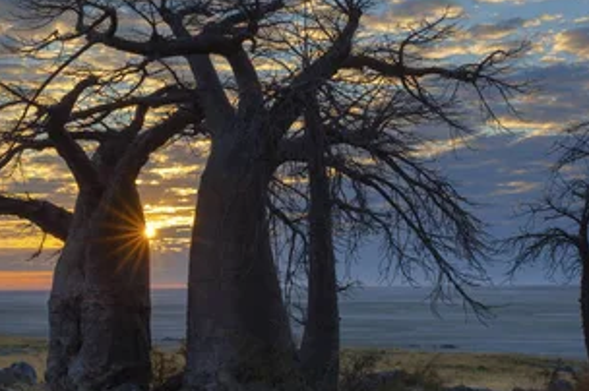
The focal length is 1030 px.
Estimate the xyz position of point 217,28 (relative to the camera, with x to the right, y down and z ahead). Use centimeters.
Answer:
(-116, -254, 1552)

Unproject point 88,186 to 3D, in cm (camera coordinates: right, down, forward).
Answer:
(-357, -15, 1781)

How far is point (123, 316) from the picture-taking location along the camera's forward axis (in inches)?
684

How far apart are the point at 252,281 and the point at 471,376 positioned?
19.1 m

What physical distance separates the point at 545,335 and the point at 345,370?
5181 cm

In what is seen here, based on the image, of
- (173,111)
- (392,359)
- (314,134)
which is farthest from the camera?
(392,359)

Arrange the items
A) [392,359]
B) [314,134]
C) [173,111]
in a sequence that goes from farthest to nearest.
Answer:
[392,359], [173,111], [314,134]

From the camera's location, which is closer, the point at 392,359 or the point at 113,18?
the point at 113,18

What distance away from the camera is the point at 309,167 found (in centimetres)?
1389

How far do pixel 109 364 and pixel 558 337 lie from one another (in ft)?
166

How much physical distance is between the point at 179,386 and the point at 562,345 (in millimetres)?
43690

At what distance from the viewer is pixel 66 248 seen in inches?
709

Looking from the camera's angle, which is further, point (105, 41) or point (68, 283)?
point (68, 283)

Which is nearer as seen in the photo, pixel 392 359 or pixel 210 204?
pixel 210 204

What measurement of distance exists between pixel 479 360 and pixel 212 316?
2679 cm

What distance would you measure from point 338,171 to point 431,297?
2133 millimetres

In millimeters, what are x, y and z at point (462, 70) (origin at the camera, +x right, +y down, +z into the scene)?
(2469, -1843, 15166)

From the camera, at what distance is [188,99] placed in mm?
16568

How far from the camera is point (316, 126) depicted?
13485 mm

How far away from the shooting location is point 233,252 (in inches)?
608

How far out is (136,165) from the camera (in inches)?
688

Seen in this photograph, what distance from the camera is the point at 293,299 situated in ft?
53.3

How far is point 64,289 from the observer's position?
17763 millimetres
